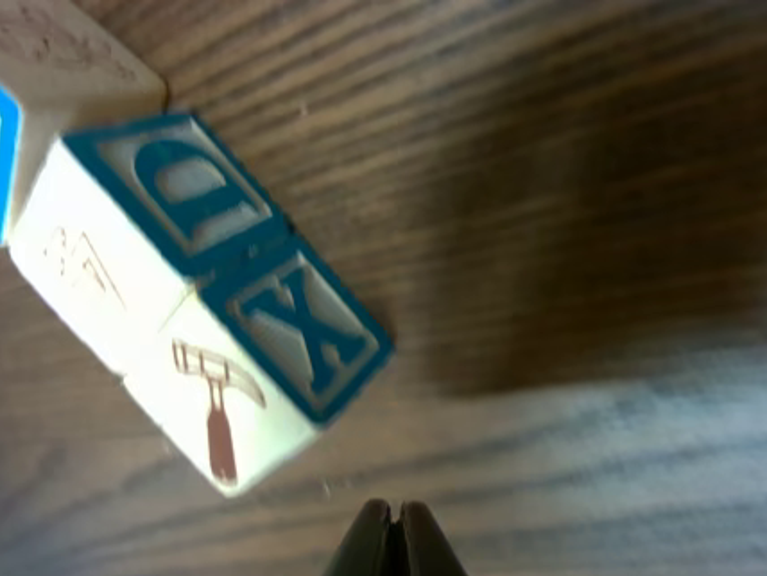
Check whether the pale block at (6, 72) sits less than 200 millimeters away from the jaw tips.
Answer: Yes
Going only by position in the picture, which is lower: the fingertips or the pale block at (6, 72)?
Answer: The fingertips
